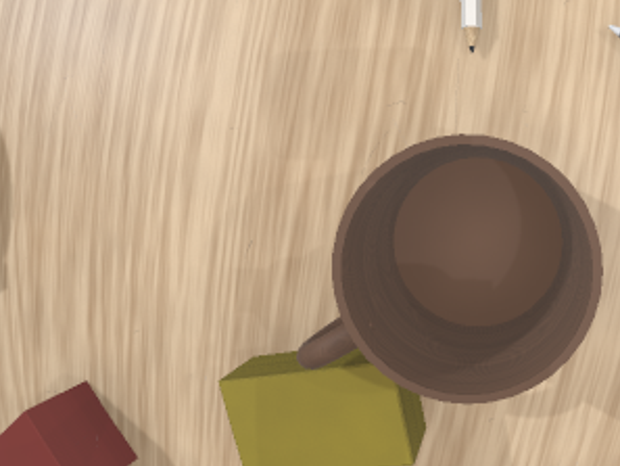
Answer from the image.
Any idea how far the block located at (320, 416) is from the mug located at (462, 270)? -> 0.091 m
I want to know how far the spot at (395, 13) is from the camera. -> 0.253 m
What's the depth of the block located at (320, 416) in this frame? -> 0.238 m
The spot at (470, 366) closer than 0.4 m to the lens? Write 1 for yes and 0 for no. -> 1
